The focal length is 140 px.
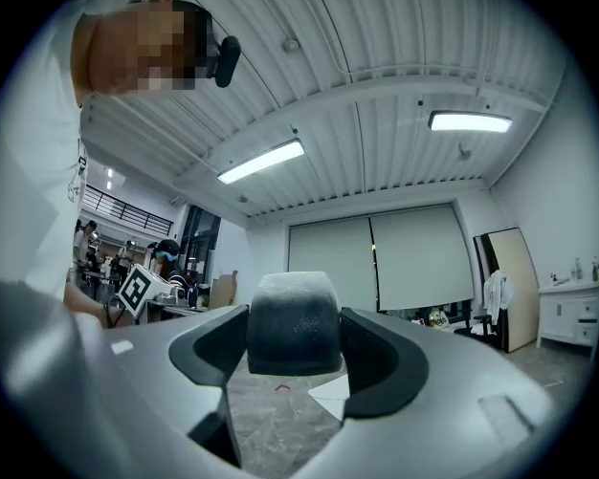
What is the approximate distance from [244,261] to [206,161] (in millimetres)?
2561

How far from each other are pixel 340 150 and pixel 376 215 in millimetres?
1626

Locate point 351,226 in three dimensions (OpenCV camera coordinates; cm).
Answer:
(109.2, -27.9, 292.1)

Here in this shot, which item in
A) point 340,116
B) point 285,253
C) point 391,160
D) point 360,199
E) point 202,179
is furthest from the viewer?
point 285,253

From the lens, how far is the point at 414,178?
210.1 centimetres

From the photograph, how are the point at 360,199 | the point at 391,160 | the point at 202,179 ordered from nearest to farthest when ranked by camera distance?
the point at 391,160 → the point at 202,179 → the point at 360,199

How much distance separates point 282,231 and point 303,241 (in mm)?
545

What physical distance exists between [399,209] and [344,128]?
2.01 metres

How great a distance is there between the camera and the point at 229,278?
11.645ft

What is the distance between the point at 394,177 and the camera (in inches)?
84.82

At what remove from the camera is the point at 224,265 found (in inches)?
151.40

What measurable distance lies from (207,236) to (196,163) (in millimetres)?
4061

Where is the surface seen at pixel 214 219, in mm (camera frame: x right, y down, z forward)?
(-3367, -794, 5209)

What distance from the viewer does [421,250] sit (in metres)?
2.20

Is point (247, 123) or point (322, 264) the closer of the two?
point (247, 123)

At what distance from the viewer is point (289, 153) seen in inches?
54.60

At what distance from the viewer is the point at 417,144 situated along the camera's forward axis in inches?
57.03

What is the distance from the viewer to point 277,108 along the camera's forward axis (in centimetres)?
117.7

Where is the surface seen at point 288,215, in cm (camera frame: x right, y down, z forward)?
(-25.5, -55.6, 330.3)

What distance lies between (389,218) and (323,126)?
2.15 meters

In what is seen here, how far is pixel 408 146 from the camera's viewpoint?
1.51 m

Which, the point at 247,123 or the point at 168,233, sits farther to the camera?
the point at 168,233

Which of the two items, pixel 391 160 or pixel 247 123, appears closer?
pixel 247 123
